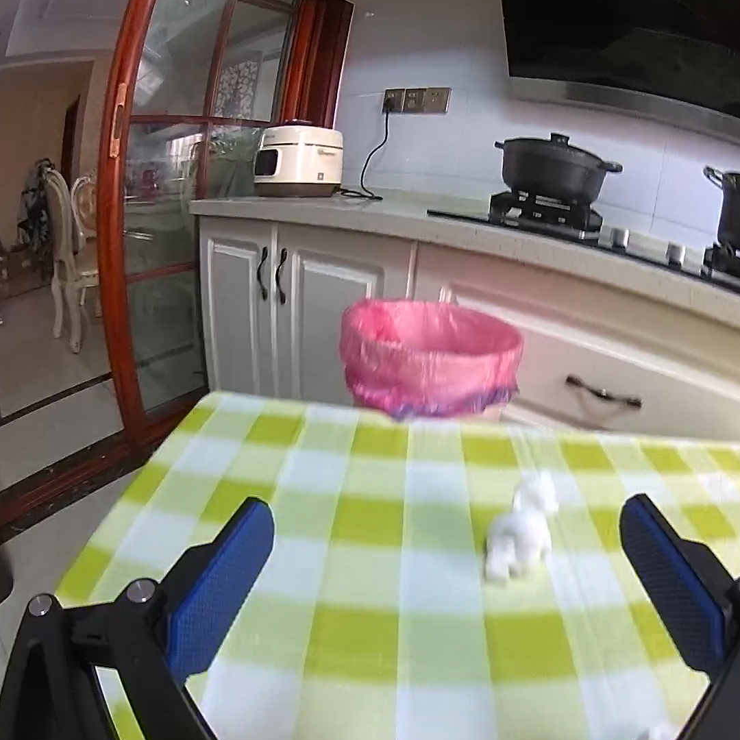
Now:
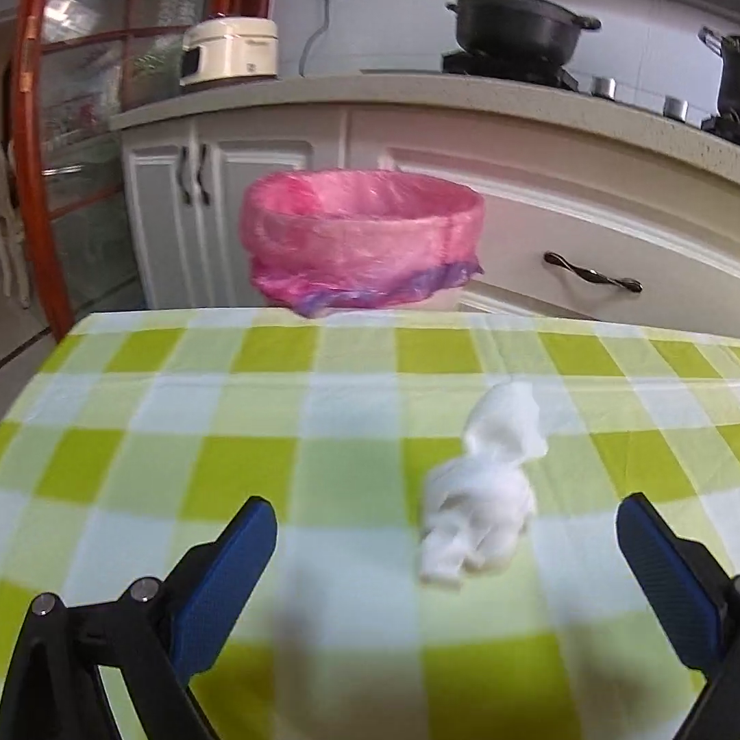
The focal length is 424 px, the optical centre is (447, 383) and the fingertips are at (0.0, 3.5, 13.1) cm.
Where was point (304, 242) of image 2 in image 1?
[398, 367]
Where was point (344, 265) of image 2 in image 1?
[426, 386]
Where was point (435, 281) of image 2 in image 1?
[487, 401]
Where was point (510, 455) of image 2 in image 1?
[538, 511]
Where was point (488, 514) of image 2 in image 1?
[524, 538]
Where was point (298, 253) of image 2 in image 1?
[392, 374]
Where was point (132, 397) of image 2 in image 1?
[275, 462]
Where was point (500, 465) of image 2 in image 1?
[531, 514]
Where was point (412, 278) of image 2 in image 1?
[471, 398]
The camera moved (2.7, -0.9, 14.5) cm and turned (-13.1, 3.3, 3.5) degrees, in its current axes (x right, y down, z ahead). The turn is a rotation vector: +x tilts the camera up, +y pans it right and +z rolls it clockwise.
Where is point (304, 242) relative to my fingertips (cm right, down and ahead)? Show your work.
Match in image 1: (398, 367)
Lens distortion: too large to triangulate
Depth by eye ≈ 30.8 cm
Right of the camera ≈ -11.3 cm
Down from the camera ≈ -11.1 cm
Offset = (right, down, depth) − fingertips = (-11.3, -11.1, 30.8) − (0.0, 3.5, 13.1) = (-11.3, -14.6, 17.7) cm
If I closed now, would that point be between the fingertips? no
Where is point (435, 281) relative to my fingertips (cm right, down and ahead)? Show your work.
Match in image 1: (487, 401)
Lens distortion: small
With the camera's turn undone = (487, 401) rotated by (13.1, -3.3, -3.5) degrees = (461, 301)
Parallax in x = 461 − 435 = 26 px
Pixels from centre = 461 − 447 = 14 px
Depth = (focal length × move right − pixels from centre × move ahead) ÷ parallax = (424 × 2.7 − 14 × 14.5) ÷ 26 = (1144.8 − 203) ÷ 26 = 941.8 ÷ 26 = 36.2 cm
Right of the camera = (x − centre x) × depth ÷ focal length = (435 − 447) × 36.2 ÷ 424 = -1.0 cm
Down from the camera = (y − centre y) × depth ÷ focal length = (281 − 383) × 36.2 ÷ 424 = -8.7 cm
Offset = (right, down, depth) − fingertips = (-1.0, -8.7, 36.2) − (0.0, 3.5, 13.1) = (-1.0, -12.2, 23.1) cm
If I closed now, would that point be between the fingertips? no
